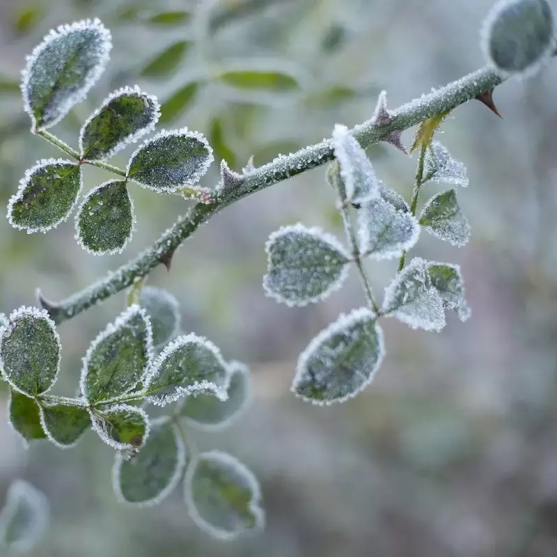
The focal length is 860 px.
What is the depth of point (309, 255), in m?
0.171
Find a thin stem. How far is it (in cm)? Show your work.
Position in the image: (416, 195)
Edges: (399, 271), (425, 145)
Span in the image = √((425 - 399)² + (271 - 145)²) = 129 px
Actual span ≈ 2.6 cm
Distance = focal length × actual span / span in the image = 860 × 2.6 / 129 = 17.3 cm
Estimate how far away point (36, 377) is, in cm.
17.7
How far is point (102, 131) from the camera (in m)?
0.179
